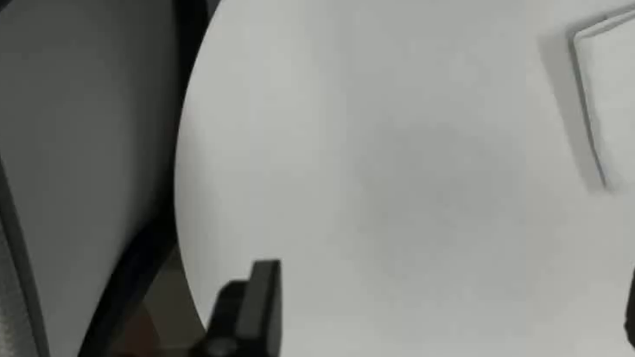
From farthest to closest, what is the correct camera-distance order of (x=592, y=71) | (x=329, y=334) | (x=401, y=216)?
(x=329, y=334) > (x=401, y=216) > (x=592, y=71)

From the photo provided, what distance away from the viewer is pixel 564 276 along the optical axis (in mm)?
585

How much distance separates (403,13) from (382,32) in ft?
0.08

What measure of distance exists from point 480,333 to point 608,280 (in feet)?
0.44

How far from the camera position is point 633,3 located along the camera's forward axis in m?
0.47

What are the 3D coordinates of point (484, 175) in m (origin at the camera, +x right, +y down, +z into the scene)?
(0.148, -0.002, 0.558)

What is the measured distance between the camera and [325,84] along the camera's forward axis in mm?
555

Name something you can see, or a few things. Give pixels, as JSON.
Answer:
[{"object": "grey mesh chair", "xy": [83, 91]}]

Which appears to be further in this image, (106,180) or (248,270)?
(248,270)

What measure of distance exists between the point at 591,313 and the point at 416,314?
16.8 cm

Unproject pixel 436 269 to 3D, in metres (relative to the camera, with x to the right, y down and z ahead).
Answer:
(0.116, 0.089, 0.611)

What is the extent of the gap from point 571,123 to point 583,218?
0.09 meters

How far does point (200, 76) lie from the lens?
1.904 feet

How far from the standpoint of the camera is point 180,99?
63.0cm

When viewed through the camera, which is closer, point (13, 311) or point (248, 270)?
point (13, 311)

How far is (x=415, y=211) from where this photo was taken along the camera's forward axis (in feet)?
1.93

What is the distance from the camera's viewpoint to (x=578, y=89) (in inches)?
19.96

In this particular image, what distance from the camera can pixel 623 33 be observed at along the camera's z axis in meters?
0.48
